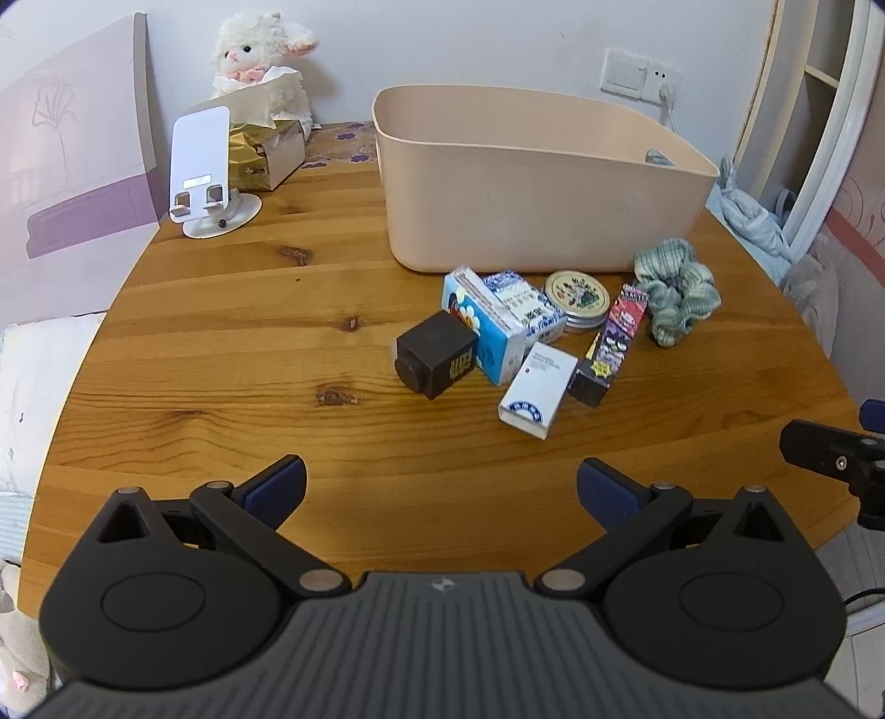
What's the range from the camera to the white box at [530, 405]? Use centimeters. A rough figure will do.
24 cm

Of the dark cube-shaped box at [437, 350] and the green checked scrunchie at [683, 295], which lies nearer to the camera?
The dark cube-shaped box

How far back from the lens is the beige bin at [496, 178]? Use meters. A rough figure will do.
0.25 m

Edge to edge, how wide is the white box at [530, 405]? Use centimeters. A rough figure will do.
3 cm

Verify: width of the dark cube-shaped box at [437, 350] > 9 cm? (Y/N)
N

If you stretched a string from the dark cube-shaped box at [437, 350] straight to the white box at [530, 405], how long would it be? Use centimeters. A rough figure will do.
6 cm

